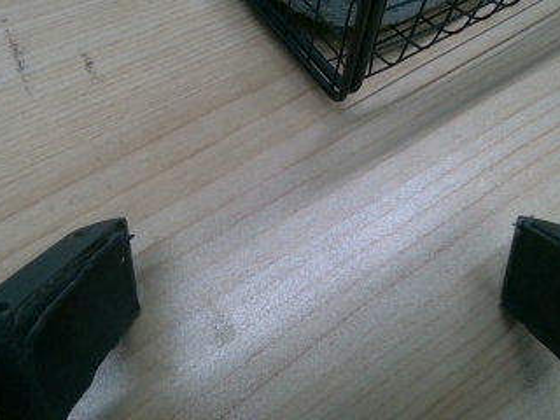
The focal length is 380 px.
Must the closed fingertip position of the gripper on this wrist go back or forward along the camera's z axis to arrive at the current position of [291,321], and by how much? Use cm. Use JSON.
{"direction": "back", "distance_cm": 1.9}

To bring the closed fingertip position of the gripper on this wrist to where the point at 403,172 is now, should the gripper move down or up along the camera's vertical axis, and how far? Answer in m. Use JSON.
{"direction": "up", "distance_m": 0.019}

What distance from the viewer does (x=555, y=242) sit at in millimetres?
71

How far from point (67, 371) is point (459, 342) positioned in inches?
3.33

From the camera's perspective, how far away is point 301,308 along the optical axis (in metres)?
0.10

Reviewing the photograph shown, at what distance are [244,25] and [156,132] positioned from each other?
5.4 centimetres

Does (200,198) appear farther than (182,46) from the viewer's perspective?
No

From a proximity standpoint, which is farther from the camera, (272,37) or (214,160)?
(272,37)

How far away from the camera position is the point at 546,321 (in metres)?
0.07

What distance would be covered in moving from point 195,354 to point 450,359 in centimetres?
6.1

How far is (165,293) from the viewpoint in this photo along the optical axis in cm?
9.8

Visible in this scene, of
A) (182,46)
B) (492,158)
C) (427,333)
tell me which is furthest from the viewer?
(182,46)

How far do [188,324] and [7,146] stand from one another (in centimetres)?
8.1

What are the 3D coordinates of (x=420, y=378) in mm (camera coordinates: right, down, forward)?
(33, 40, 89)

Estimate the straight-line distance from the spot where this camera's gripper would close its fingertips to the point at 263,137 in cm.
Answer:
3.3

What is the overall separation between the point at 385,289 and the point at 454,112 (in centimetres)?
6.3

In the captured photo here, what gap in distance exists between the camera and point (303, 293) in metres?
0.10

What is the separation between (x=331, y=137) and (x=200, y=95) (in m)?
0.04

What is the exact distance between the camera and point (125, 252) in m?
0.08

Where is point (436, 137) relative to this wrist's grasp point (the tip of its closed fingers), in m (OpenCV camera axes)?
(0.039, -0.030, 0.004)

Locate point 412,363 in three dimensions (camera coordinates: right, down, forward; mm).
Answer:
(31, 37, 90)

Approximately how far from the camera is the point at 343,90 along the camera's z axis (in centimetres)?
10.9

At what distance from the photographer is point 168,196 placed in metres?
0.11

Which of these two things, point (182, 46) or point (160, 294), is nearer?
point (160, 294)

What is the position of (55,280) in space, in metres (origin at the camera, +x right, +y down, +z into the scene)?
(-0.036, 0.011, 0.060)

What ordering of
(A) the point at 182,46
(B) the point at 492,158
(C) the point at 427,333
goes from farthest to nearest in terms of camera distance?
(A) the point at 182,46
(B) the point at 492,158
(C) the point at 427,333

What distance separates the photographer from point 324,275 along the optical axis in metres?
0.10
